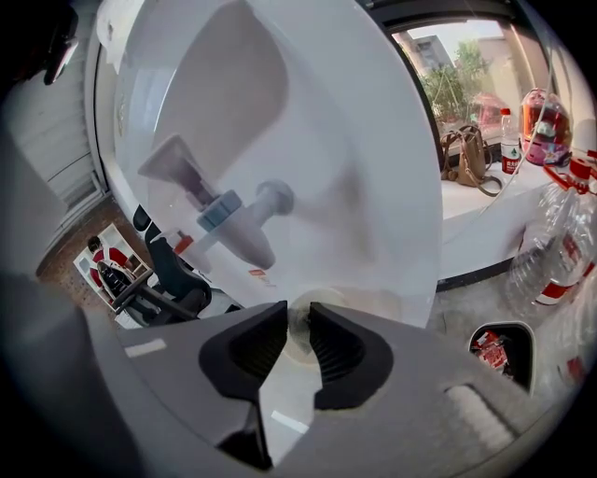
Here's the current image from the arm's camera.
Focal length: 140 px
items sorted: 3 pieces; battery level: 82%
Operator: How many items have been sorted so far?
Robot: 3 pieces
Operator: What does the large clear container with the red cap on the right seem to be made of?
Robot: It seems to be made of clear plastic.
Operator: Does the spot at (x=223, y=209) fall at a range of less than 10 centimetres from the camera? (Y/N)
Robot: Y.
Operator: does the spot at (x=380, y=146) sit closer to the lens than the spot at (x=381, y=287) does
(Y/N)
Robot: Y.
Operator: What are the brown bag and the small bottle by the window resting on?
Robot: a white window ledge
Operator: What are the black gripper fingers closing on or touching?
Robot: a small whitish rounded object
